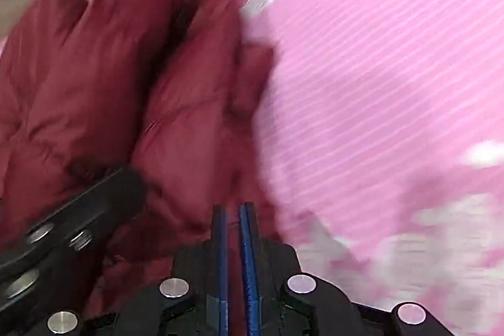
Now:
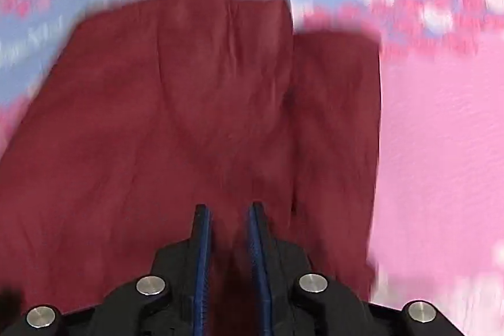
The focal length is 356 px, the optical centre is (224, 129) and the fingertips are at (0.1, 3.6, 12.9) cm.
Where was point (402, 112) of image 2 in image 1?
[335, 2]
